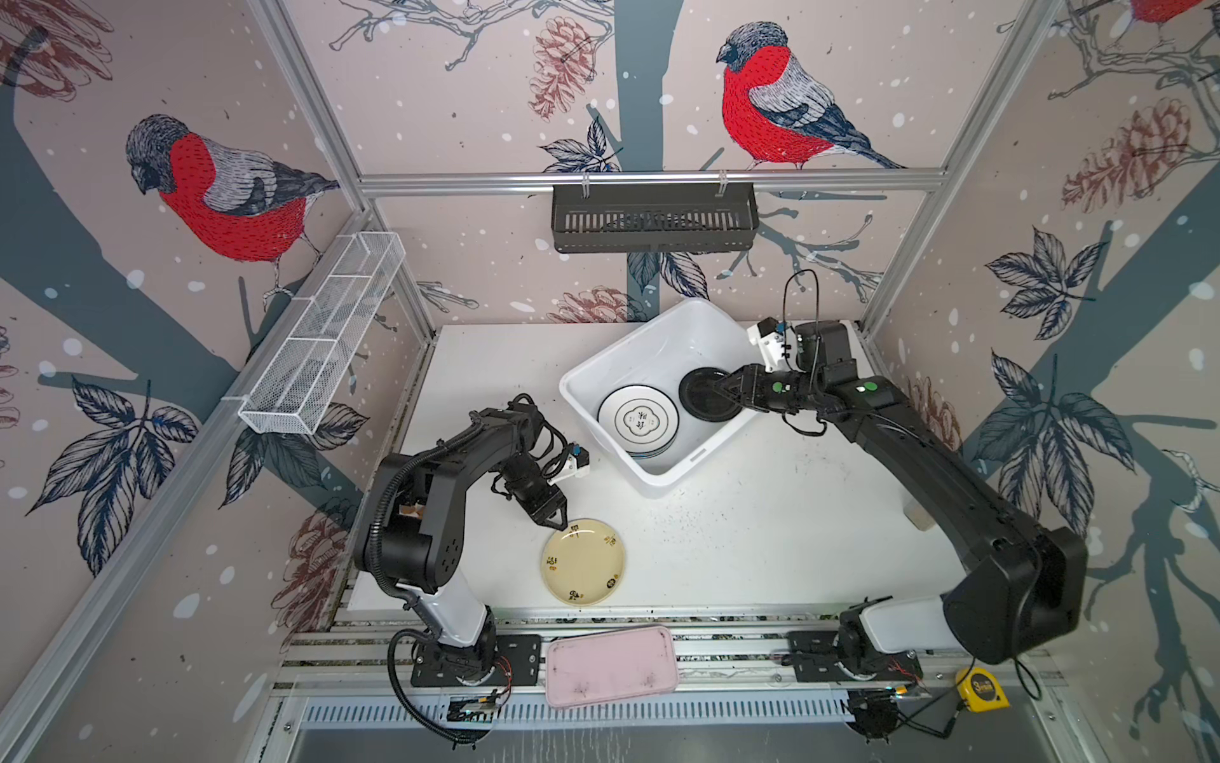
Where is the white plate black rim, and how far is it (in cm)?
(642, 418), 102.5 cm
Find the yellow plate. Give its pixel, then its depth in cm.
(582, 563), 85.2 cm
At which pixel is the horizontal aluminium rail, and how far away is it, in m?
(663, 179), 0.964 m
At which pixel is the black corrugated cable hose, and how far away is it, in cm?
(378, 502), 44.1 cm
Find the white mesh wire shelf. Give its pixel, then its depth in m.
(316, 355), 0.768 m
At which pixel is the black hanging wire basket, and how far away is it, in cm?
(584, 219), 95.6 cm
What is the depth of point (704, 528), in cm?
89.1
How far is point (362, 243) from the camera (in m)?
0.929
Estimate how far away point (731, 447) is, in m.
0.996
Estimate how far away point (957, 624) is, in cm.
46.6
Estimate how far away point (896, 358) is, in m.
1.143
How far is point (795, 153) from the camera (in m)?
0.933
